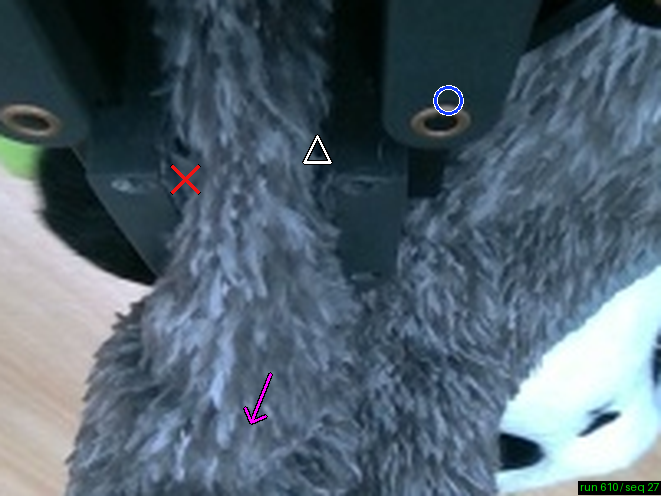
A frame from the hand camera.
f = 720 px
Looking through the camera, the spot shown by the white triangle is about eighty millimetres away.
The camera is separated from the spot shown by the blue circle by sixty-nine millimetres.
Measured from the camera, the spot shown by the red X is eighty millimetres away.
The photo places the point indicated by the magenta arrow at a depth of eighty-six millimetres.
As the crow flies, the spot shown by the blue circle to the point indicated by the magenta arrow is forty-five millimetres.
